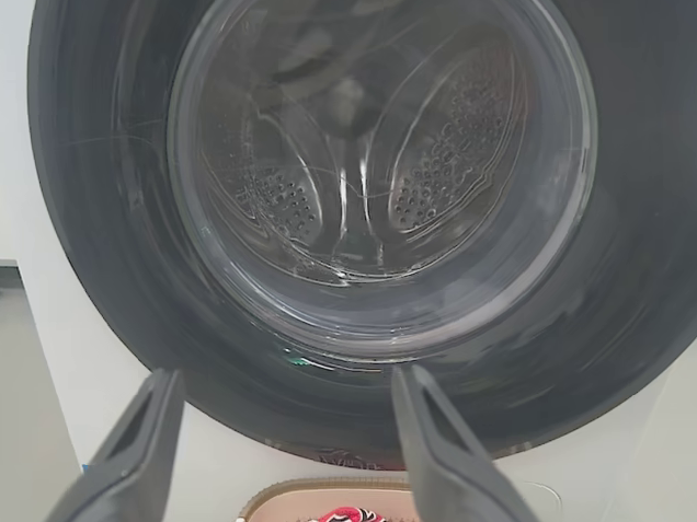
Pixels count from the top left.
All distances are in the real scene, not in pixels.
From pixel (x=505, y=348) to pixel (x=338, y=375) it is 13 cm.
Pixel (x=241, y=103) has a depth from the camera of 41 cm.
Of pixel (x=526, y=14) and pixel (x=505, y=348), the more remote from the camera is pixel (x=505, y=348).
